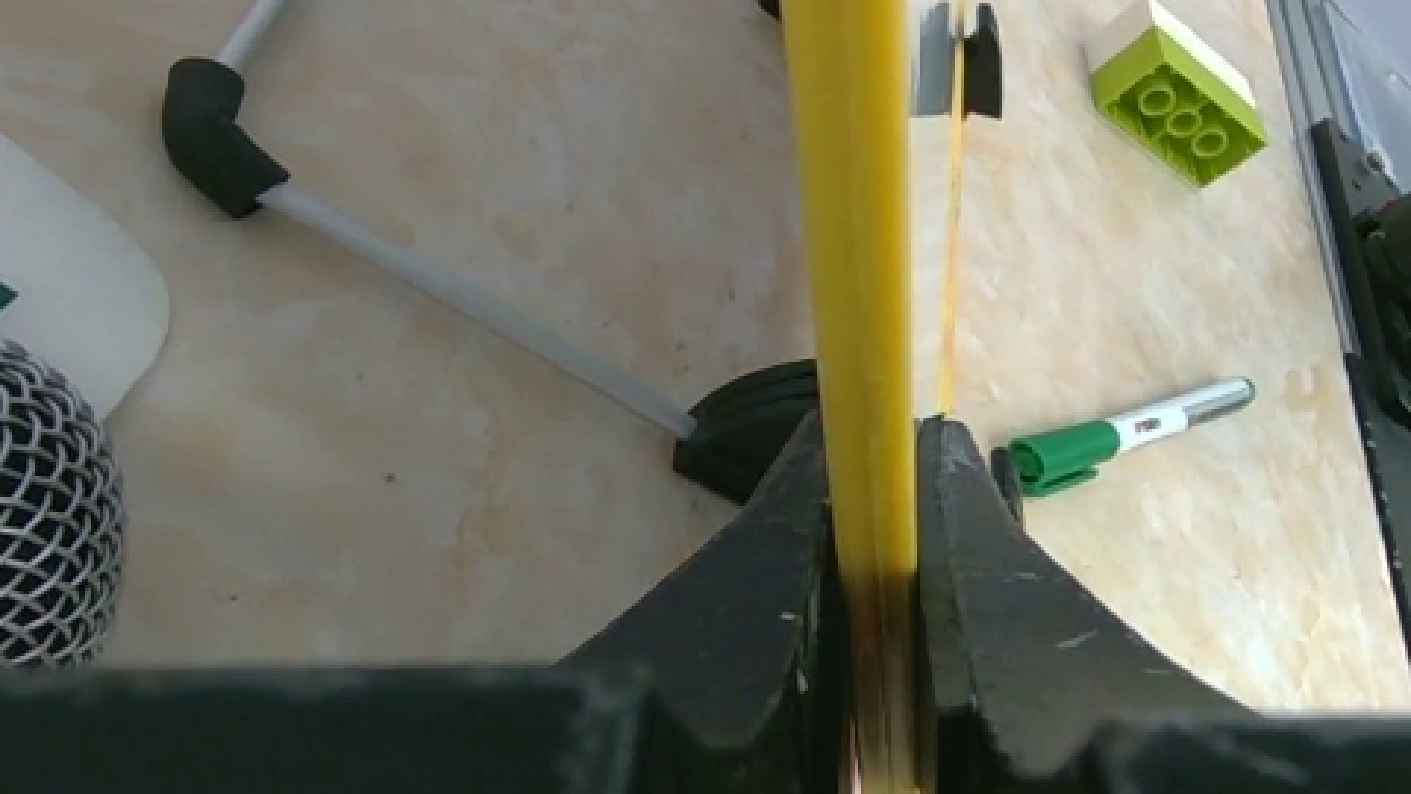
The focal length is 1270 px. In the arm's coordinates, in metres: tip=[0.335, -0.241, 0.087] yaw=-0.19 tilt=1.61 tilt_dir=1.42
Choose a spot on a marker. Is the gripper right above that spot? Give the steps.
Marker: at (1062, 457)
Going straight down, the gripper lands at: (562, 679)
Offset right in the picture ≈ 0.116 m
Offset up in the picture ≈ 0.092 m
Picture right, in the arm's axes = (cos(yaw), sin(yaw)) = (cos(-0.19), sin(-0.19)) = (0.982, -0.189)
Picture up, in the arm's axes = (-sin(yaw), cos(yaw)) = (0.189, 0.982)
Move = offset right × picture right + offset up × picture up = 0.116 × (0.982, -0.189) + 0.092 × (0.189, 0.982) = (0.131, 0.068) m
Target = tip + move = (0.335, -0.241) + (0.131, 0.068) = (0.466, -0.173) m
Length of the move = √(0.131² + 0.068²) = 0.148 m
Lined up (within 0.02 m)? 0.148 ≥ 0.02, so no
